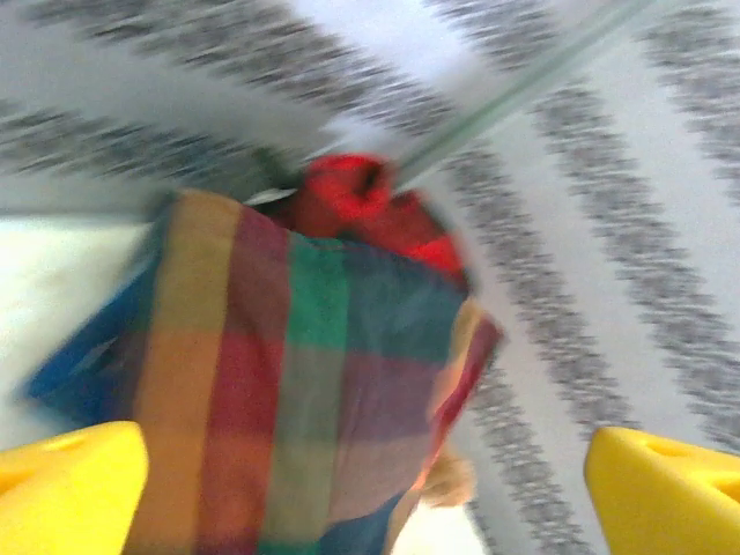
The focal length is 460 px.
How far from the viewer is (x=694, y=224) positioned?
498mm

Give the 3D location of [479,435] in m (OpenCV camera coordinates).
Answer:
(0.172, 0.226, 0.668)

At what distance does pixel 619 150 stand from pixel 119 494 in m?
0.591

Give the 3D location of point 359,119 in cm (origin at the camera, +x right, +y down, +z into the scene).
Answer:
(-0.4, -17.6, 49.4)

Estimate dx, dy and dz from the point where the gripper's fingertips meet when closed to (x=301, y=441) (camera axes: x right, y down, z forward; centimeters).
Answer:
(-3.4, 5.1, 14.9)

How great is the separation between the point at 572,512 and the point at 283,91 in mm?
636

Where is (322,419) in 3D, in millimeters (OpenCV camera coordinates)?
(-22, 75, 249)

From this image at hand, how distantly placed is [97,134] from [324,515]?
0.983 ft

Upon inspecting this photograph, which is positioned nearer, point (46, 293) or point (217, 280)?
point (217, 280)

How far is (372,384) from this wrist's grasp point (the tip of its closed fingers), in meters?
0.177

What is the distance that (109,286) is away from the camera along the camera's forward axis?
1.233 ft

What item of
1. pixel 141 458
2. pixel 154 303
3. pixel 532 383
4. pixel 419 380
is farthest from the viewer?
pixel 532 383

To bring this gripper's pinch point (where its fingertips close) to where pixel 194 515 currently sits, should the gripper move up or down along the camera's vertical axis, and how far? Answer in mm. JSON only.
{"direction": "down", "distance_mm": 81}

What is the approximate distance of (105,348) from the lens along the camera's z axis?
282mm

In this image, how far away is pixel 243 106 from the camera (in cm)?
37.7

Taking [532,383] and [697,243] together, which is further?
[532,383]

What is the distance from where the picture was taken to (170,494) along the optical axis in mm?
221

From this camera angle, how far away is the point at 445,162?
0.634m

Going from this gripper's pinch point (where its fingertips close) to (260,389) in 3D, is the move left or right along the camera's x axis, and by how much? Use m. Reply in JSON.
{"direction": "left", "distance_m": 0.054}

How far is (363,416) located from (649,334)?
17.21 inches

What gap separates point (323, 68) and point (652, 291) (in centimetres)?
44.4

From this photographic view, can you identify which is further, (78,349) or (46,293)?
(46,293)

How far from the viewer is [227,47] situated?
0.995 ft

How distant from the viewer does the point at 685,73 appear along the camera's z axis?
1.583ft

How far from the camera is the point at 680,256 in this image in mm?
509

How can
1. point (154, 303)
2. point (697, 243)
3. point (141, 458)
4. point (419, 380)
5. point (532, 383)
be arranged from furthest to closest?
point (532, 383), point (697, 243), point (419, 380), point (154, 303), point (141, 458)

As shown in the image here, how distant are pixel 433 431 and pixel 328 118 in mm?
317
